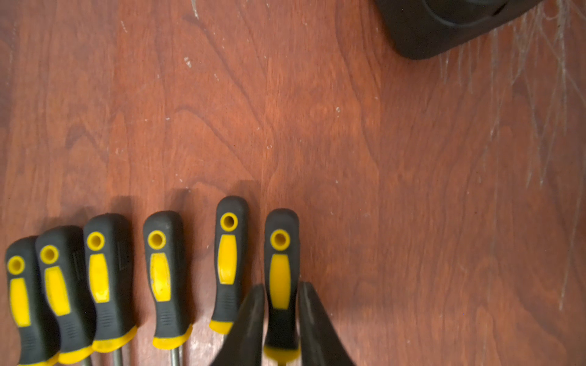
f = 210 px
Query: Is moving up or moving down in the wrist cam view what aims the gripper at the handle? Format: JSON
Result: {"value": "up"}
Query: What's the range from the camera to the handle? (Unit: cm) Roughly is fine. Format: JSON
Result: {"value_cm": 9}
